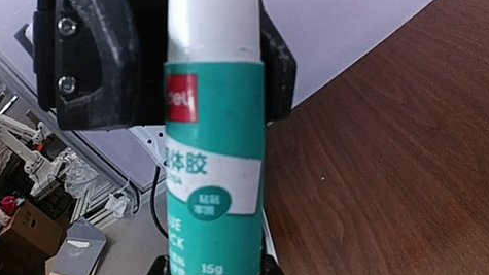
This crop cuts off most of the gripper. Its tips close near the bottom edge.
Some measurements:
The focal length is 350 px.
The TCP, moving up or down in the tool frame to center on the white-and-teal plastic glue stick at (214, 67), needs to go 63 mm up.
